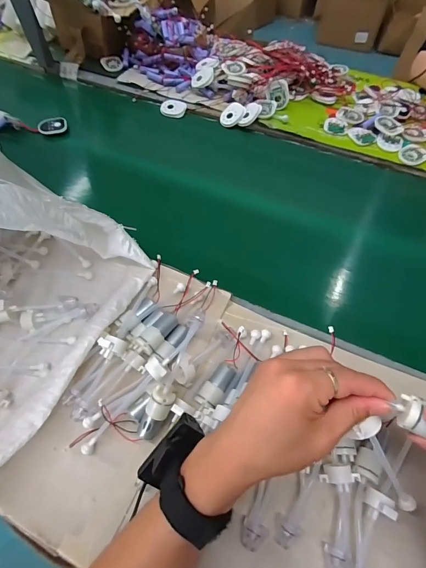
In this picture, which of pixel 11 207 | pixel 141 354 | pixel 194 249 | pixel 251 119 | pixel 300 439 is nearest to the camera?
pixel 300 439

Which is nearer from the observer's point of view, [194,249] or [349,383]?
[349,383]

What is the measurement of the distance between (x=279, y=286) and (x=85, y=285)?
16.14 inches

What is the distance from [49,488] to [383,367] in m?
0.422

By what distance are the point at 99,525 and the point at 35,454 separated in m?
0.112

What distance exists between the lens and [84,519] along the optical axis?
1.103 ft

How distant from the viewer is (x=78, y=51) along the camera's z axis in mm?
843

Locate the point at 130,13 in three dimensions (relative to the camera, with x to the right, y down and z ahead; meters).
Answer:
(-0.195, -0.641, 0.746)

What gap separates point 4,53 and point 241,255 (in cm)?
90.3

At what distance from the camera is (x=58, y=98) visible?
2.995ft

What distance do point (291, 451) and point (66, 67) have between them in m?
1.018

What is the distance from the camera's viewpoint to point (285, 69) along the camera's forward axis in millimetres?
751

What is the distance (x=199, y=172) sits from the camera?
62.5 centimetres

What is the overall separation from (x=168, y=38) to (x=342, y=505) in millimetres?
984

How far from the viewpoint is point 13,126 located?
70.3 centimetres

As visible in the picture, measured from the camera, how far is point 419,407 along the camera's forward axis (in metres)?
0.231

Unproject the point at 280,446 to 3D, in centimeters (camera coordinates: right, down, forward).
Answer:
(4.9, 11.8, 22.7)

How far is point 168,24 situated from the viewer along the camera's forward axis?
799 millimetres

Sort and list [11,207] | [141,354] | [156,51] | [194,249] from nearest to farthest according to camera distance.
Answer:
[11,207]
[141,354]
[194,249]
[156,51]

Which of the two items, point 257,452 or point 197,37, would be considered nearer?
point 257,452

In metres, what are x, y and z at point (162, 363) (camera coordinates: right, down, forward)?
(-0.055, 0.087, 0.342)

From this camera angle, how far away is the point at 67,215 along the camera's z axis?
0.380 meters

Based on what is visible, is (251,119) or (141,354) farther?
(251,119)
